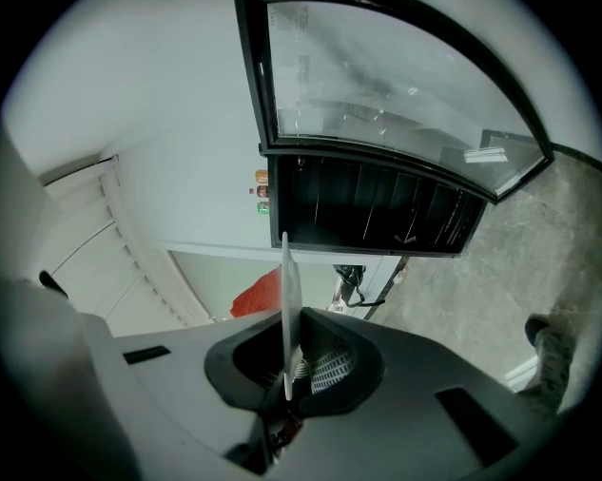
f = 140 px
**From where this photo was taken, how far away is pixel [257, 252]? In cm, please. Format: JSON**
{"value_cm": 112.9}

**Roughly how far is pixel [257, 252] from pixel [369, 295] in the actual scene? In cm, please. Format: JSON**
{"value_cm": 121.3}

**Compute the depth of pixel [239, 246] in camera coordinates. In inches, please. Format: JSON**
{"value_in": 43.5}

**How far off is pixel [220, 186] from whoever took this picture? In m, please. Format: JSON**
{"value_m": 0.820}

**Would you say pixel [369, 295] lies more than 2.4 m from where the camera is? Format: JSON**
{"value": false}

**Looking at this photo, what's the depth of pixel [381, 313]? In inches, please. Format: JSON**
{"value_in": 57.6}

